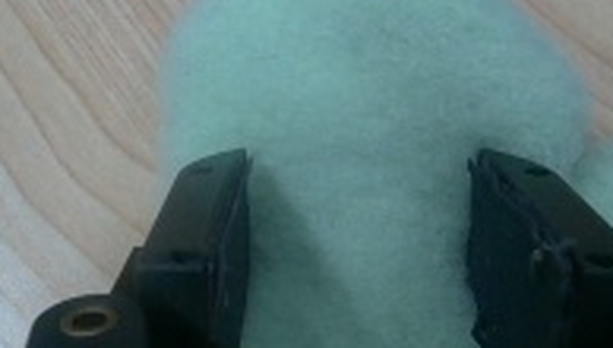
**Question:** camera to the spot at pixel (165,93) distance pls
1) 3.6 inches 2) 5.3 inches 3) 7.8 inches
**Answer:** 2

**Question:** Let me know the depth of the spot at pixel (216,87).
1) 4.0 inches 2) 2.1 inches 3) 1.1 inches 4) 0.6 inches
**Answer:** 1

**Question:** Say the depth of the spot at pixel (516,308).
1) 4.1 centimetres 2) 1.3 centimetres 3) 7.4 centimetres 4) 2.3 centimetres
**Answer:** 3

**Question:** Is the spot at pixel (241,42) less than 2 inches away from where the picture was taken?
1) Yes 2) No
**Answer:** 2

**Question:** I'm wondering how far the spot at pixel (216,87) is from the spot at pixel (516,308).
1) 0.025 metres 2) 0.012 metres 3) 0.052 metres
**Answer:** 3

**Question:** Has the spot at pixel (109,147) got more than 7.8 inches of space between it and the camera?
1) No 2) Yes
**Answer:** 1

